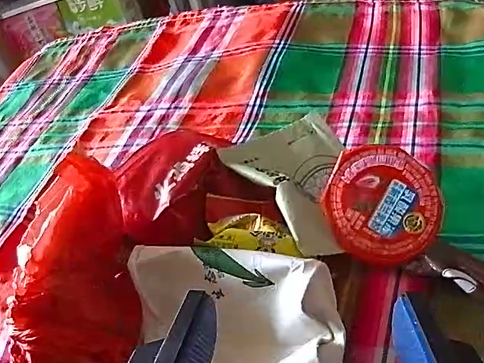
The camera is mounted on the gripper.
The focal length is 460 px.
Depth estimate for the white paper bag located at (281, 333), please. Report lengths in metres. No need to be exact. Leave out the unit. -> 0.15
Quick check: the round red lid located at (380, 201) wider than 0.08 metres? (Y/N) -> N.
